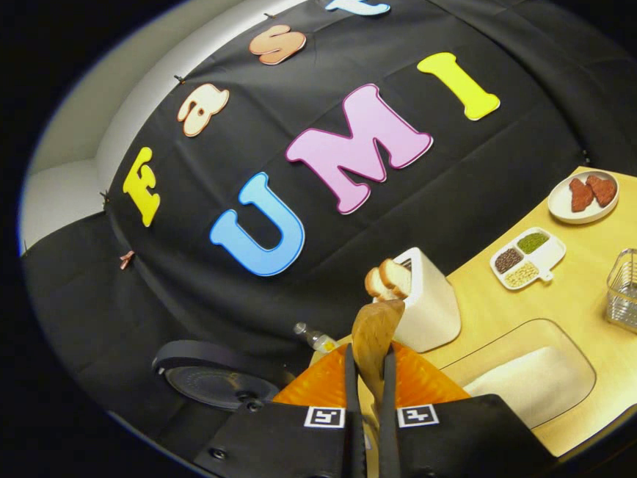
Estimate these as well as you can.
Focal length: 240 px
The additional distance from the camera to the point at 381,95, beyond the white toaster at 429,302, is 7.1 inches.
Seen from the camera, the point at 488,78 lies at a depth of 16.6 inches.
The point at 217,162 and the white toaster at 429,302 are 30.5 inches apart.
